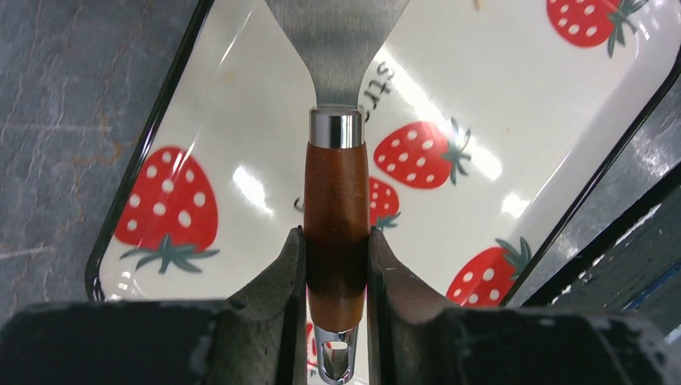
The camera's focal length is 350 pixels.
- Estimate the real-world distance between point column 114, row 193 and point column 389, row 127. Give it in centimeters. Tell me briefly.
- As the crow flies, point column 114, row 193 to point column 389, row 127 is 17.6 centimetres.
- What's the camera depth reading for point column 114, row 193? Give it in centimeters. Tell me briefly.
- Point column 114, row 193 sits 21.4 centimetres from the camera.
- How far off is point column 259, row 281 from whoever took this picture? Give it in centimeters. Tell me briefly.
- Looking through the camera, point column 259, row 281 is about 9.3 centimetres away.
